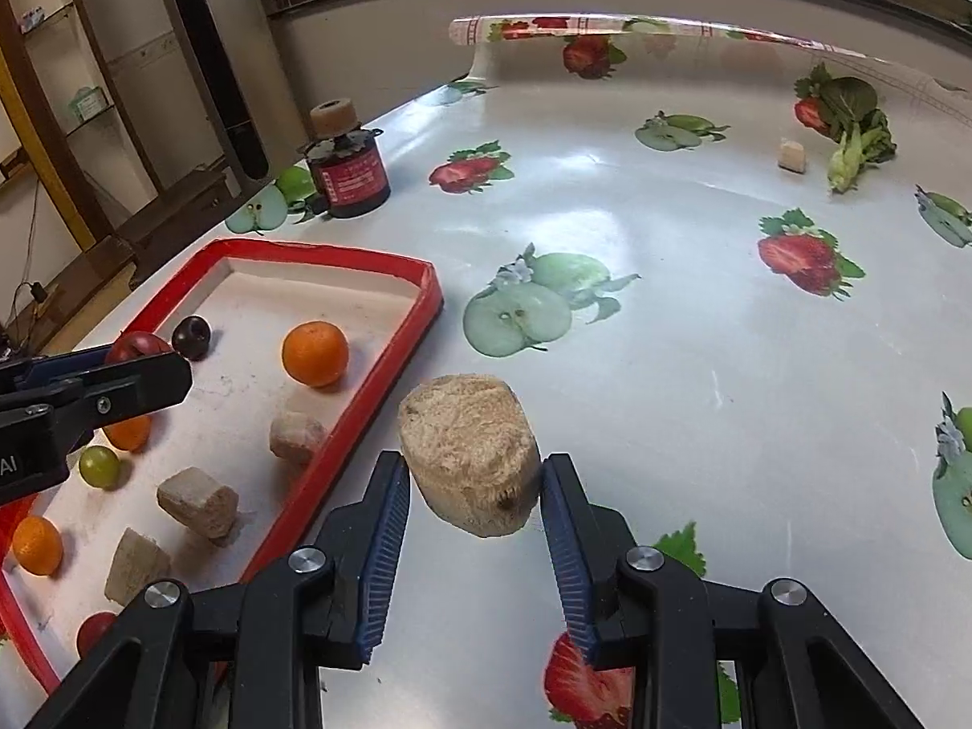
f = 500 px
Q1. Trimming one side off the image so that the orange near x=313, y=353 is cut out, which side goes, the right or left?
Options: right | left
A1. left

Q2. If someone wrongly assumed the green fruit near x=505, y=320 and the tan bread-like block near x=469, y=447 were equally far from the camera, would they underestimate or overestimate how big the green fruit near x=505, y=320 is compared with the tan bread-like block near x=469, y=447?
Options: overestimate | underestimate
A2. underestimate

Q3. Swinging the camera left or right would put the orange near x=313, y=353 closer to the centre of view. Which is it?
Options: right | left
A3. left

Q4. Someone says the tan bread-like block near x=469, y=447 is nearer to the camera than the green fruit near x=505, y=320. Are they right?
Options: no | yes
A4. yes

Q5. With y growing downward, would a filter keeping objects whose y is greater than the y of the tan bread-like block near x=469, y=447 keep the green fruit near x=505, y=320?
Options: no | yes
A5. no

